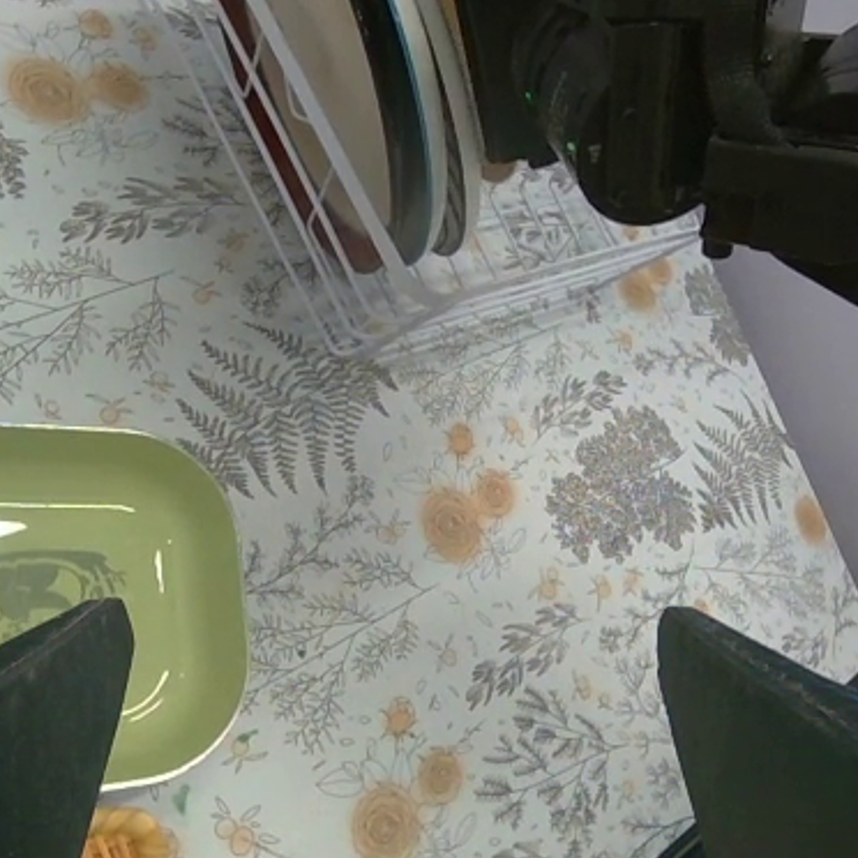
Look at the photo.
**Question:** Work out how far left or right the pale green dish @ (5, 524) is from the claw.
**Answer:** About 16.4 cm to the left.

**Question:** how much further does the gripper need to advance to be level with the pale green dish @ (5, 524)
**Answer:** The pale green dish @ (5, 524) is 15.5 cm ahead.

